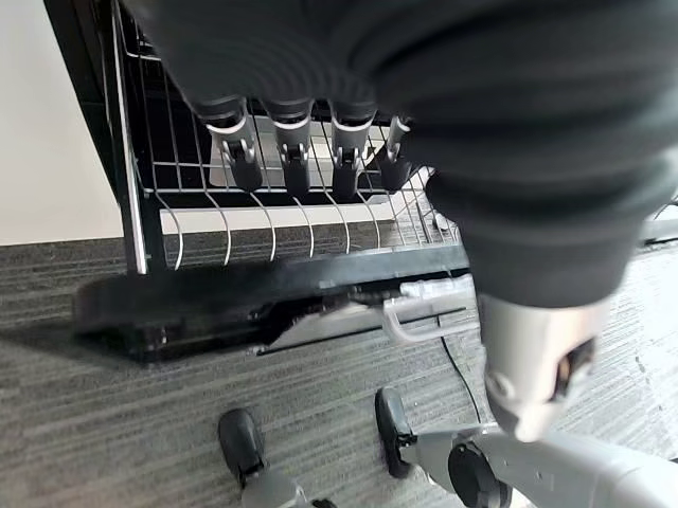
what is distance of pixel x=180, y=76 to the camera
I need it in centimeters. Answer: 7.5 cm
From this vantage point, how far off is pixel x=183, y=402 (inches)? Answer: 24.2 in
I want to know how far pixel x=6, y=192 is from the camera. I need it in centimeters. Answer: 47.8 cm
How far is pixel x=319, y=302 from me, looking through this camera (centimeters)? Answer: 17.3 cm
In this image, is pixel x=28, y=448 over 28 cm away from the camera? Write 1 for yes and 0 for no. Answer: 1
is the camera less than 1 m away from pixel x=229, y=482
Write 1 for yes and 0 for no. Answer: 1
